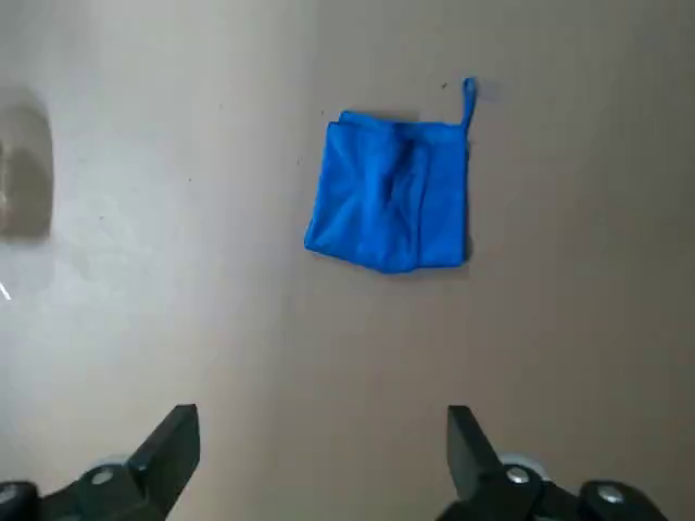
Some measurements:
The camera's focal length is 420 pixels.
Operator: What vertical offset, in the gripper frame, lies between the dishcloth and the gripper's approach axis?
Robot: Up 0.095 metres.
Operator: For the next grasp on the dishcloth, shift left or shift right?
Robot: Right.
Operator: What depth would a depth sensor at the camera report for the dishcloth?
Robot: Around 0.417 metres.
